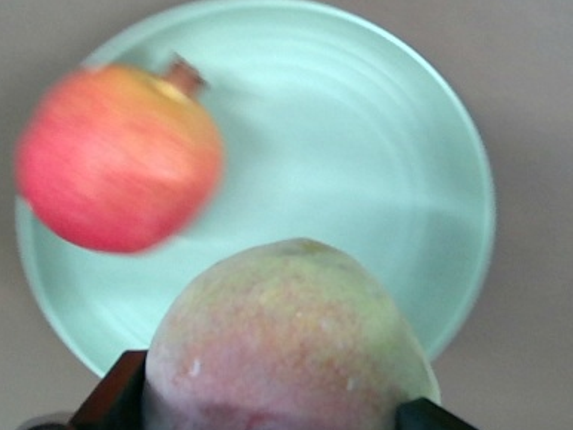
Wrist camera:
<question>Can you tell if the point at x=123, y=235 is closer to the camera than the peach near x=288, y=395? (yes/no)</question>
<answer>no</answer>
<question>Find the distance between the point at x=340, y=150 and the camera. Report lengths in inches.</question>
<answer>From the viewpoint of this photo, the point at x=340, y=150 is 11.2 in away.</answer>
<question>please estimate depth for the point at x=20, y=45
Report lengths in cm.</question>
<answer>From where the picture was taken, the point at x=20, y=45 is about 26.7 cm away.</answer>
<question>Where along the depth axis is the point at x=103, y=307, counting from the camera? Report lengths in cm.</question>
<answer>Measured from the camera, the point at x=103, y=307 is 30.2 cm away.</answer>
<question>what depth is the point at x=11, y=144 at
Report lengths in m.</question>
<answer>The point at x=11, y=144 lies at roughly 0.283 m from the camera.</answer>
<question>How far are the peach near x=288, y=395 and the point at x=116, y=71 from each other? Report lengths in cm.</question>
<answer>The direct distance between the peach near x=288, y=395 and the point at x=116, y=71 works out to 14.6 cm.</answer>
